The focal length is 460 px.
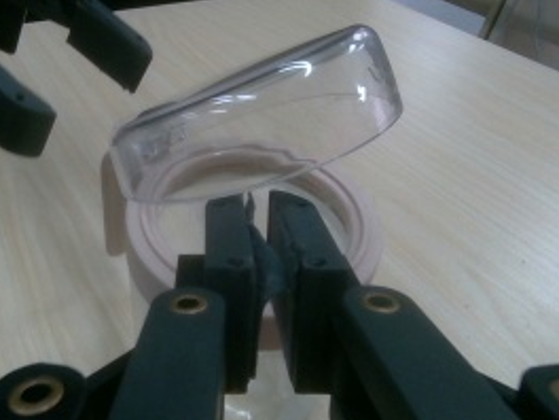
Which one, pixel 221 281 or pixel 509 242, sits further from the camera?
pixel 509 242

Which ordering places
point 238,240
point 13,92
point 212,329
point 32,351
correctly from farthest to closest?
point 32,351
point 13,92
point 238,240
point 212,329

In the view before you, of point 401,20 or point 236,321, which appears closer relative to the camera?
point 236,321

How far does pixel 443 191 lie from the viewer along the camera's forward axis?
331 mm

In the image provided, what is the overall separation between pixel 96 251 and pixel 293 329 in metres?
0.189

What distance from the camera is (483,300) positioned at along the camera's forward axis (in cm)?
26.2

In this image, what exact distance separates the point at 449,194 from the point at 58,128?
0.278m

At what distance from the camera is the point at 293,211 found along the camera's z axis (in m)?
0.097

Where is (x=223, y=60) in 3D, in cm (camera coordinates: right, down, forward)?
(-5.4, -14.3, 43.3)

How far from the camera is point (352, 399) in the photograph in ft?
0.232

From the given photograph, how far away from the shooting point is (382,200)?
0.312 m

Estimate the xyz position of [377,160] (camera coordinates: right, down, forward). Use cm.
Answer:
(7.0, -3.6, 34.7)

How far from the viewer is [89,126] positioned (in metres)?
0.321

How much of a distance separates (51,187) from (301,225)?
0.229 m

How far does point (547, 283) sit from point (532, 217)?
0.193 feet

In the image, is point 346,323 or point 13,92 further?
point 13,92

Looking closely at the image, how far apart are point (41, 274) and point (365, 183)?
0.694 feet

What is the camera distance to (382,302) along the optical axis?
7.4 centimetres

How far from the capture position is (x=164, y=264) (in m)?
0.103

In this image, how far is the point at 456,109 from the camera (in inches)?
16.78

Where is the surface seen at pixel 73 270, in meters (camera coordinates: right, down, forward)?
(-0.107, 0.031, 0.227)

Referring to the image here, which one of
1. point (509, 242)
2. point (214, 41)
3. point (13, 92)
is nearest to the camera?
point (13, 92)

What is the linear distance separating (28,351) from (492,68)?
0.504 meters
